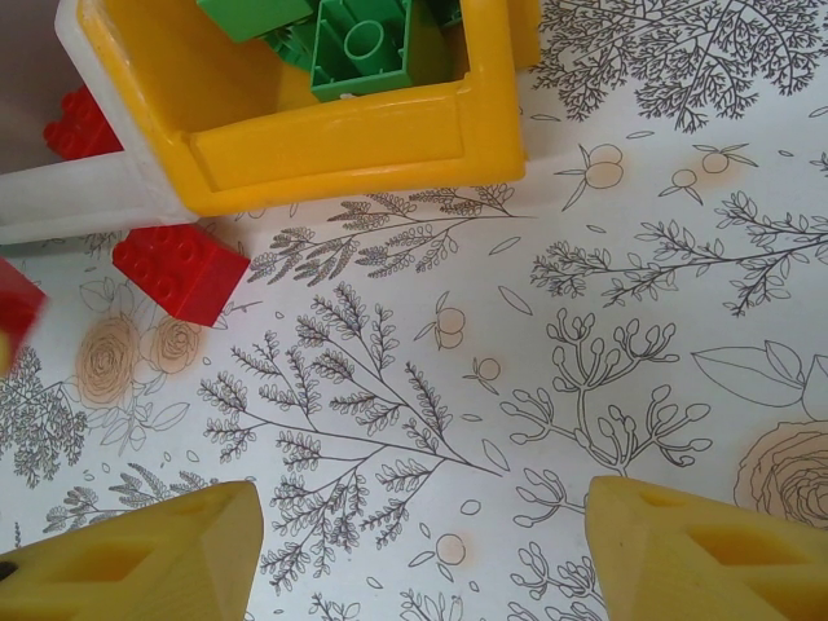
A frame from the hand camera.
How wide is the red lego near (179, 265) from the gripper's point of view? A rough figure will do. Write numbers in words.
three centimetres

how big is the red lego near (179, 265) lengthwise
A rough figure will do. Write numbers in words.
five centimetres

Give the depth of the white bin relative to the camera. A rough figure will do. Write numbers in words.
twenty centimetres

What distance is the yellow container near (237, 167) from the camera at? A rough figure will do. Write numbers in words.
sixteen centimetres

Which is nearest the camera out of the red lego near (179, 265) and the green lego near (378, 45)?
the green lego

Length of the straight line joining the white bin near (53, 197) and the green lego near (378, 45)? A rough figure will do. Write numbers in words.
fifteen centimetres

